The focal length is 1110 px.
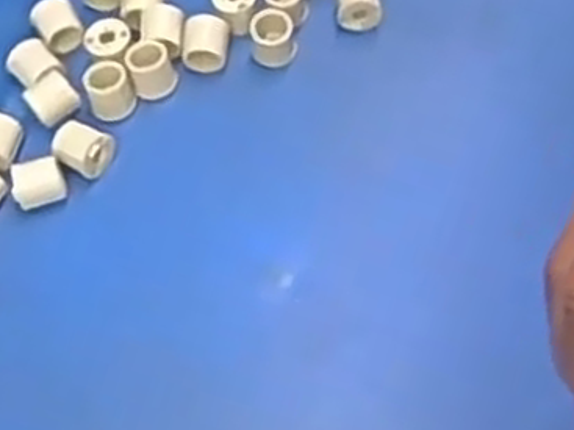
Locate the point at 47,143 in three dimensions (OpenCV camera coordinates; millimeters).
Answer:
(-105, -32, 489)

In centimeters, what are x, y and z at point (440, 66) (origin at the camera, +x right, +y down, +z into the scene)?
(6.9, -6.7, 49.6)

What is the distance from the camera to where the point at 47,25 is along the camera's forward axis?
0.505 m

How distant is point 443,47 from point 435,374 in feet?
0.503

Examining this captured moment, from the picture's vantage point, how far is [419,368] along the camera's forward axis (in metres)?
0.438

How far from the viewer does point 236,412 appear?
434mm

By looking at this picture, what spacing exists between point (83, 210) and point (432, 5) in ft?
0.612

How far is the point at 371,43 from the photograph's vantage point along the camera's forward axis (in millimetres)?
503

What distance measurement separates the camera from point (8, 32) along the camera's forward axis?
0.518 m

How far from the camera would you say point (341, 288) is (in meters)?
0.453

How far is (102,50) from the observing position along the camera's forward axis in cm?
49.3

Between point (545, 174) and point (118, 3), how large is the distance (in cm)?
21.1

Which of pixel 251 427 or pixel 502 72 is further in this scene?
pixel 502 72

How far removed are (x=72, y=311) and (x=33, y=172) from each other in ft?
0.200

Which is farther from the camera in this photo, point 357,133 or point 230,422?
point 357,133

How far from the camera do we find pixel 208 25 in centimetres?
49.2

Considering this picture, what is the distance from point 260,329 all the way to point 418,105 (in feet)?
0.407

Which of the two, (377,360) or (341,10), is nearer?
(377,360)

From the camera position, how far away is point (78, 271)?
0.460 meters

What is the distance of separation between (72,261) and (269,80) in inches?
4.64

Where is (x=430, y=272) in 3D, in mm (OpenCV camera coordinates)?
(59, 24, 455)
